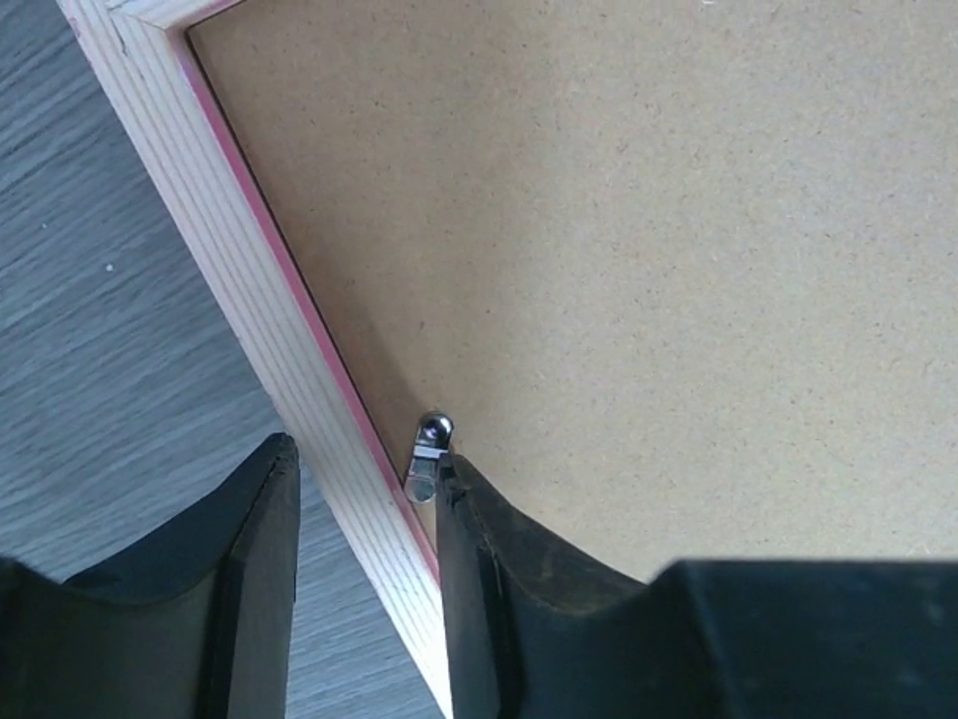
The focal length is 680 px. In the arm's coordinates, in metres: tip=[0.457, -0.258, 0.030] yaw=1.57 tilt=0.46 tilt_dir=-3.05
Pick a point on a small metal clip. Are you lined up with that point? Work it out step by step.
Small metal clip: pixel (434, 424)
Spot straight below the gripper: (372, 462)
Gap right in the image ≈ 0.014 m
Gap up in the image ≈ 0.005 m
Image right, in the arm's axes = (cos(yaw), sin(yaw)) = (cos(1.57), sin(1.57)) = (0.001, 1.000)
Image up, in the arm's axes = (-sin(yaw), cos(yaw)) = (-1.000, 0.001)
Move = gap right * image right + gap up * image up = 0.014 * (0.001, 1.000) + 0.005 * (-1.000, 0.001) = (-0.005, 0.014) m
Goal = tip + move = (0.457, -0.258) + (-0.005, 0.014) = (0.452, -0.244) m
Length of the move = sqrt((-0.005)^2 + 0.014^2) = 0.015 m
Lined up (within 0.02 m)? 0.015 < 0.02, so yes
